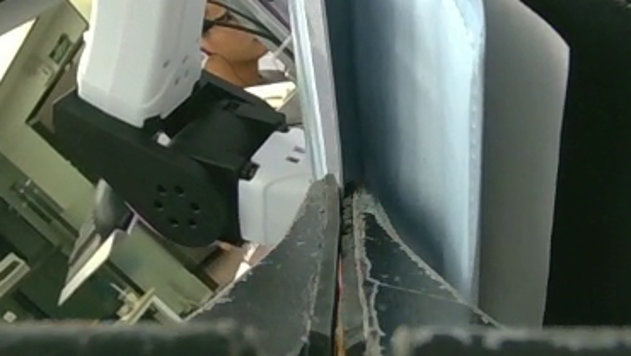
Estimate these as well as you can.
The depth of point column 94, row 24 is 0.411 m.
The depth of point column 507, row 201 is 0.107 m.
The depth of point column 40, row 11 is 4.402 m.
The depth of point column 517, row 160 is 0.105 m.
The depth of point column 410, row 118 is 0.116 m.
